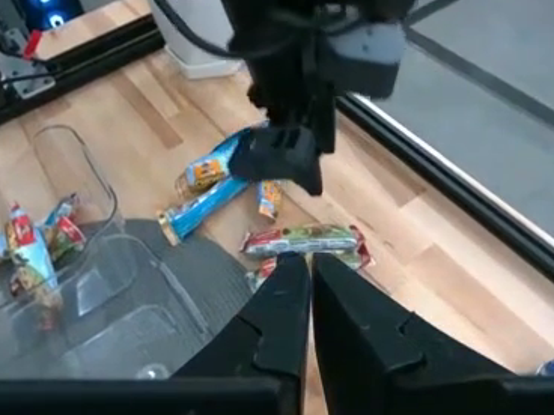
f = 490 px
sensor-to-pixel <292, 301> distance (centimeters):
8
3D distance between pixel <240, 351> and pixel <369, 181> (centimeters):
51
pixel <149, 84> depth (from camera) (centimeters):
70
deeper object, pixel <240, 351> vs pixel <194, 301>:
pixel <194, 301>
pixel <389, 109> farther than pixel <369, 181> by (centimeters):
126
